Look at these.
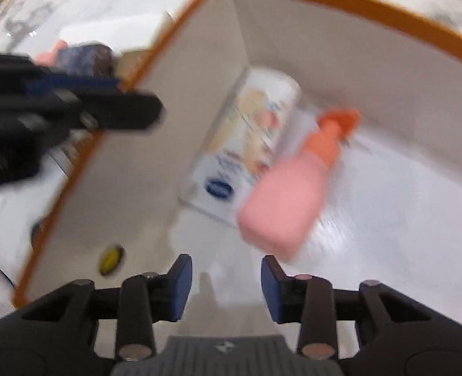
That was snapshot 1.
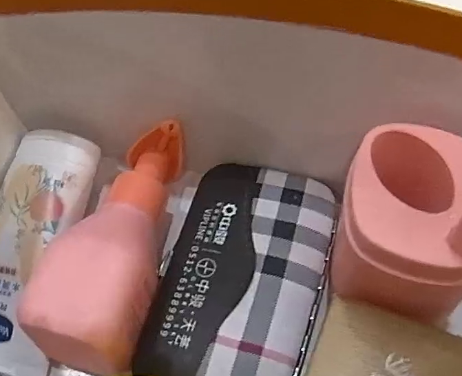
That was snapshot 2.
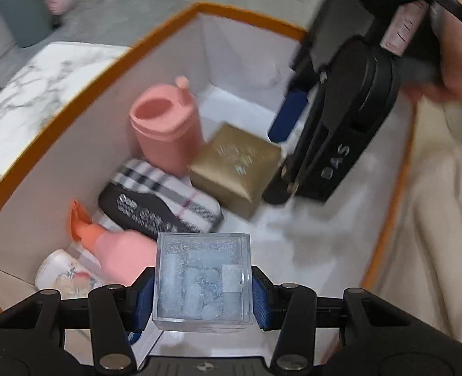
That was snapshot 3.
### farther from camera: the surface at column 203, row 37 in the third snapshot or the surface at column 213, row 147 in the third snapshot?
I'd go with the surface at column 203, row 37 in the third snapshot.

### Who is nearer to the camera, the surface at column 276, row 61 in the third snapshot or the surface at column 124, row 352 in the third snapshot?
The surface at column 124, row 352 in the third snapshot is in front.

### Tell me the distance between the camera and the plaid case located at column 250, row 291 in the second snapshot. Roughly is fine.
It's about 8 in away.

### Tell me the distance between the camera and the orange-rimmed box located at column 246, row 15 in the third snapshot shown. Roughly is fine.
I'd estimate 9 in.

